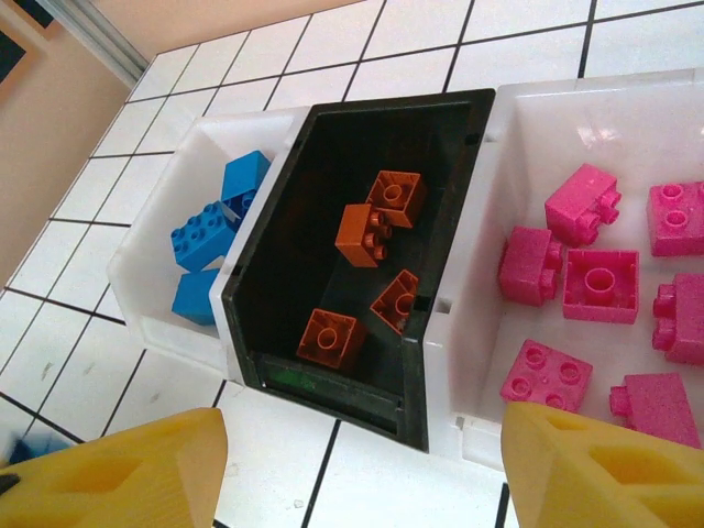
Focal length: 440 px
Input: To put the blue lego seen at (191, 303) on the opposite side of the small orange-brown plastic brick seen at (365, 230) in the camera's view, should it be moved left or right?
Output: Right.
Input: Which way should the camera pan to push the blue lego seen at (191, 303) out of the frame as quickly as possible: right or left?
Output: Right.
